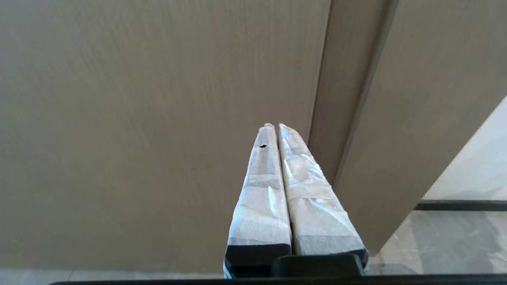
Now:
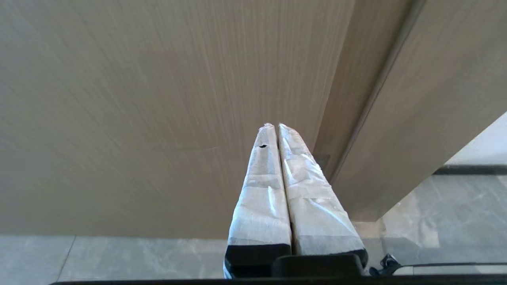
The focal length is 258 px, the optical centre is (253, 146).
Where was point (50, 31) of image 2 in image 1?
[98, 65]
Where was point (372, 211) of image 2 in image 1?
[370, 243]
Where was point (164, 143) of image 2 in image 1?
[174, 162]
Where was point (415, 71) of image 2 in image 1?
[385, 102]
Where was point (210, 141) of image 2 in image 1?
[213, 161]
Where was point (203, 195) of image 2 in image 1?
[204, 218]
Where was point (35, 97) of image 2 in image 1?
[73, 119]
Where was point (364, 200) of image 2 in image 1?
[359, 231]
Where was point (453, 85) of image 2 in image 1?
[419, 114]
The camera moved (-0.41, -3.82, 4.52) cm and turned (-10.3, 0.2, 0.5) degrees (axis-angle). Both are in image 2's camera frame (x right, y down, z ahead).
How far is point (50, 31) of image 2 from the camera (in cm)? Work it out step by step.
Match in image 1: (98, 65)
Lens distortion: small
With the camera's turn undone = (98, 65) rotated by (10.3, -0.2, -0.5) degrees = (84, 12)
Disparity in x = 84 - 50 = 34 px
Pixels from centre = 84 - 253 = -169 px
Depth = (focal length × move right - pixels from centre × move ahead) / disparity = (258 × (-0.41) - (-169) × 4.52) / 34 = (-105.78 - (-763.88)) / 34 = 658.1 / 34 = 19.4 cm
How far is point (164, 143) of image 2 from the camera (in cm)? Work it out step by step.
Match in image 1: (174, 162)
Lens distortion: small
With the camera's turn undone = (174, 162) rotated by (10.3, -0.2, -0.5) degrees = (173, 116)
Disparity in y = 116 - 143 = -27 px
Pixels from centre = 116 - 146 = -30 px
Depth = (focal length × move down - pixels from centre × move ahead) / disparity = (258 × (-3.82) - (-30) × 4.52) / (-27) = (-985.56 - (-135.6)) / (-27) = -849.96 / (-27) = 31.5 cm
